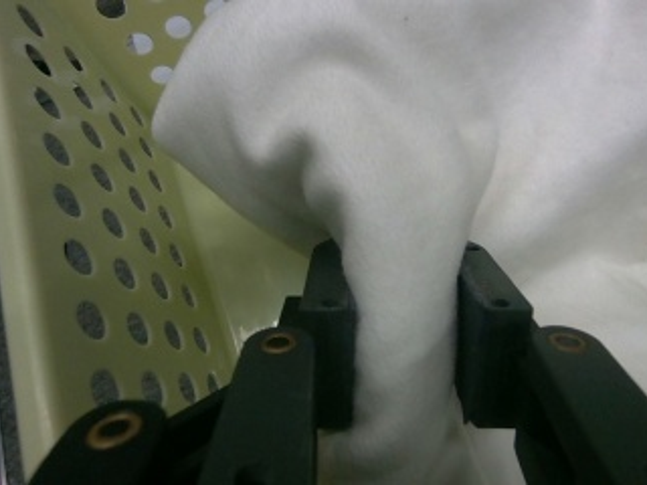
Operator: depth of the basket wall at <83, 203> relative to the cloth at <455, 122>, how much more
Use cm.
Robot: ~2.1 cm.
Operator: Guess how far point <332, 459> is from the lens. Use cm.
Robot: ~8.2 cm.
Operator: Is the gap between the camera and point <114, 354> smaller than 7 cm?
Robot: No.
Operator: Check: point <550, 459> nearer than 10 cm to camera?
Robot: Yes.
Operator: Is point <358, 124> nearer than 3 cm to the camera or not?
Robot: No.
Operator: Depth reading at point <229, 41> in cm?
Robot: ~8.1 cm.
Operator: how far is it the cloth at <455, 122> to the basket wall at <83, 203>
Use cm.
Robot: ~9.0 cm.
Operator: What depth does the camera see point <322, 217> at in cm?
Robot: ~8.9 cm.
